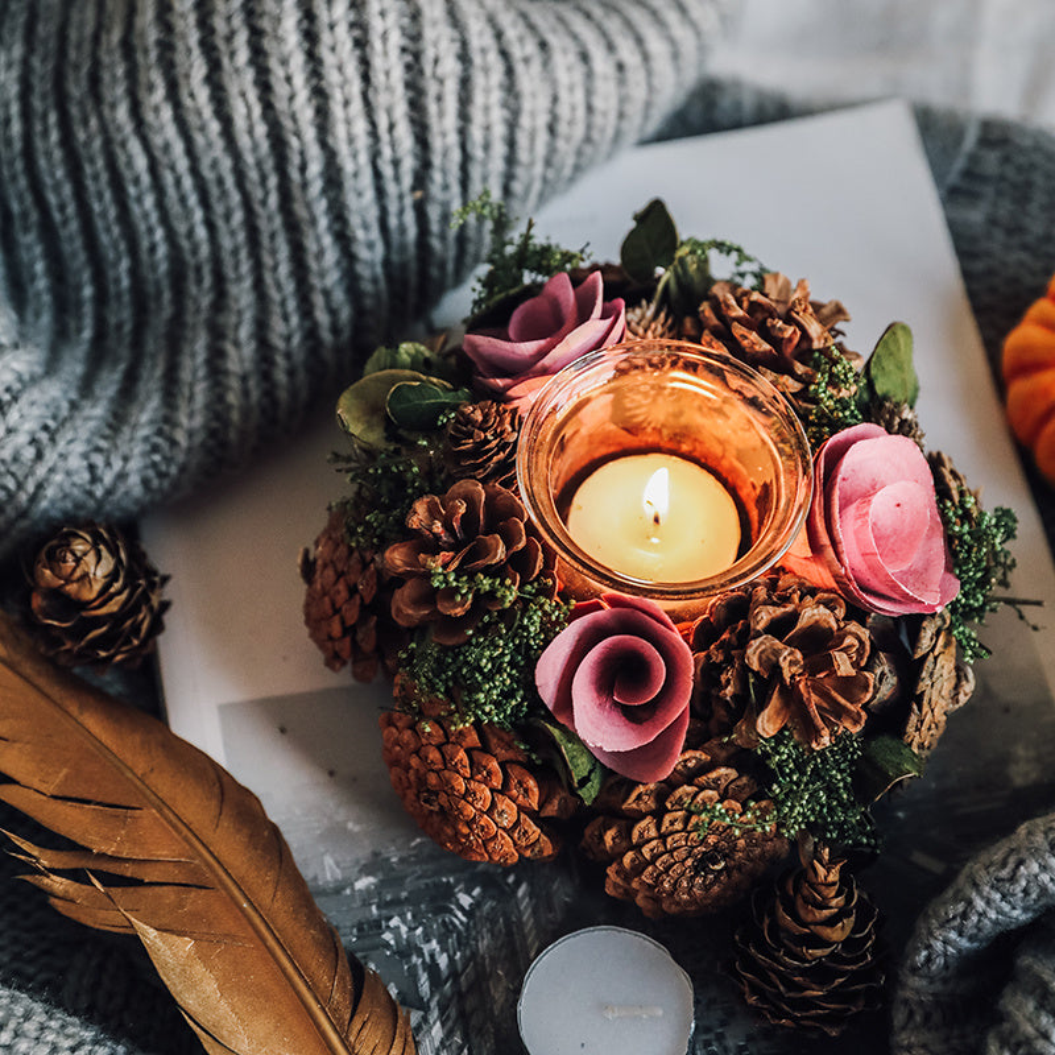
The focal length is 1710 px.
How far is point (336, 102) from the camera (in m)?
0.420
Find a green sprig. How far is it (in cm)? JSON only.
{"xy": [806, 793], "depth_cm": 35.8}
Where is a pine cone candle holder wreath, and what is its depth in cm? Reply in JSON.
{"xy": [653, 654], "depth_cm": 34.3}
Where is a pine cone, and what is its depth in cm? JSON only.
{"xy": [681, 838], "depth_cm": 36.4}
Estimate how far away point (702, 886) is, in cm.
37.8
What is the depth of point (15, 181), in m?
0.447
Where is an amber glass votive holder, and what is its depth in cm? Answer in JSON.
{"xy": [678, 427], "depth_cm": 38.6}
